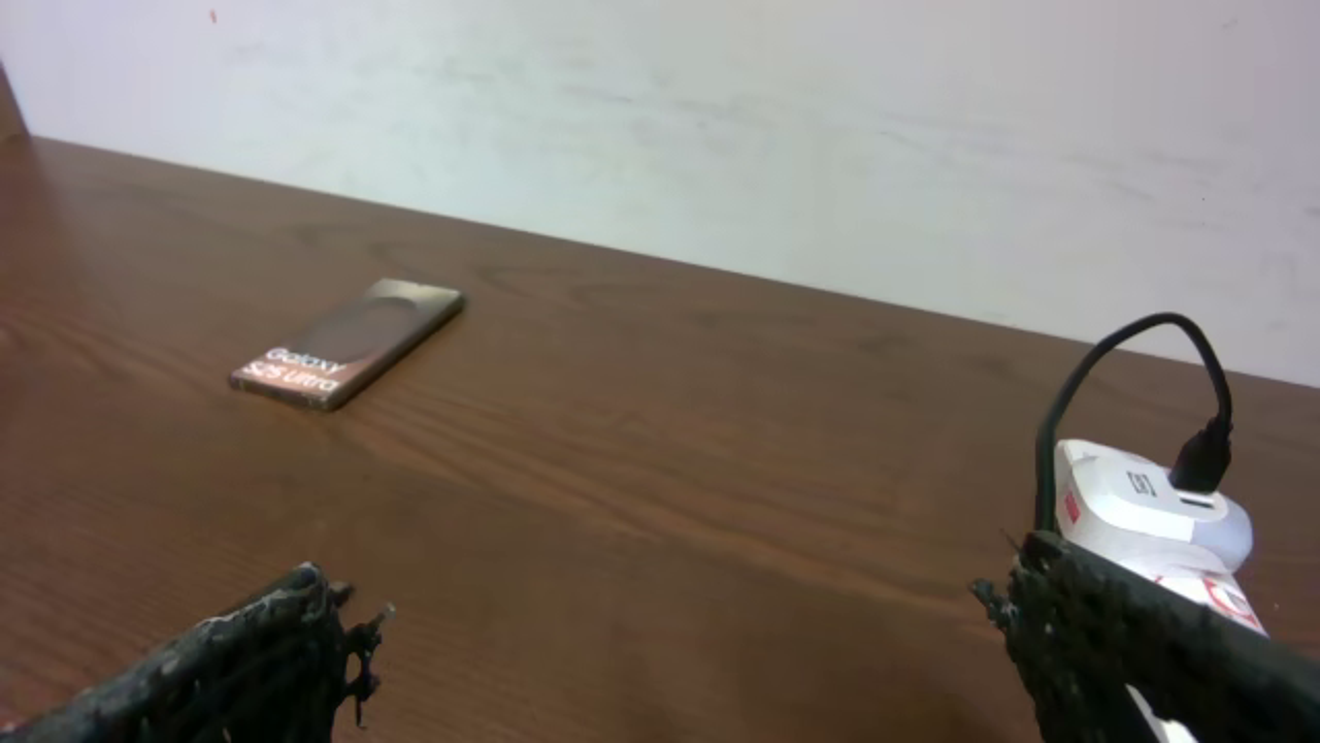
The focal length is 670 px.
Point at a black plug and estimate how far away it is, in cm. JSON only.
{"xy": [1203, 457], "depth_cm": 29.2}
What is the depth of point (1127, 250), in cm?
51.0
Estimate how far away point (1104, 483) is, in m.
0.31
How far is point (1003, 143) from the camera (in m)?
0.50
